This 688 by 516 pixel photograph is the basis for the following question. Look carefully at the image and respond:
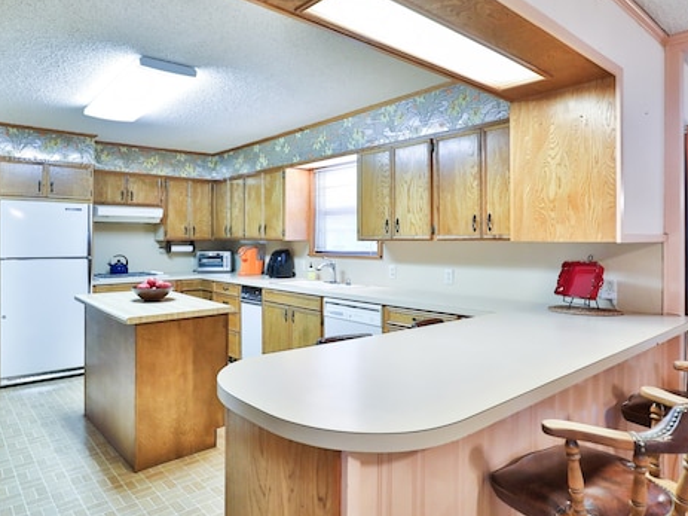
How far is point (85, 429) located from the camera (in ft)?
10.4

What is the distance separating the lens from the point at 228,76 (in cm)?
293

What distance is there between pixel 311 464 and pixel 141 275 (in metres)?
4.45

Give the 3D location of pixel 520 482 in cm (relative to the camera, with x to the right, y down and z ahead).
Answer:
(47, 61, 137)

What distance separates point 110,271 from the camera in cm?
507

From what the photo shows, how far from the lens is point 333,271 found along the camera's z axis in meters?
4.49

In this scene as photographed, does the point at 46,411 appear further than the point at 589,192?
Yes

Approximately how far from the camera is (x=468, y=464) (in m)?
1.35

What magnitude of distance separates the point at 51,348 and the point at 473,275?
3.81 m

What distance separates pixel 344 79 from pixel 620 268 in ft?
6.47

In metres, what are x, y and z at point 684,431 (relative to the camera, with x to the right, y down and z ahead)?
(0.78, 0.40, 1.19)

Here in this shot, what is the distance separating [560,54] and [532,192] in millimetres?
738

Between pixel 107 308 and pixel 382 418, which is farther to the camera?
pixel 107 308

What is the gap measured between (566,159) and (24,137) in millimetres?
4455

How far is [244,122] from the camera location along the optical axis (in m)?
4.16

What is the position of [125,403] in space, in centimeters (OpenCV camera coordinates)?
(-132, 88, 274)

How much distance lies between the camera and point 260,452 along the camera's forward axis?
1.27 m

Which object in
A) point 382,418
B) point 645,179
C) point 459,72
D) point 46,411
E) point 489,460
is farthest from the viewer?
point 46,411

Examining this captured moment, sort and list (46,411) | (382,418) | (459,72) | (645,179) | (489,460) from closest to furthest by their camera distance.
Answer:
(382,418) < (489,460) < (459,72) < (645,179) < (46,411)

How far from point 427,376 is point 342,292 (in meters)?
2.27

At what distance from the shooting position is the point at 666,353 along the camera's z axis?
260 centimetres

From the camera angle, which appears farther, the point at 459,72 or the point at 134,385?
the point at 134,385

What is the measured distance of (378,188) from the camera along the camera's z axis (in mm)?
3766
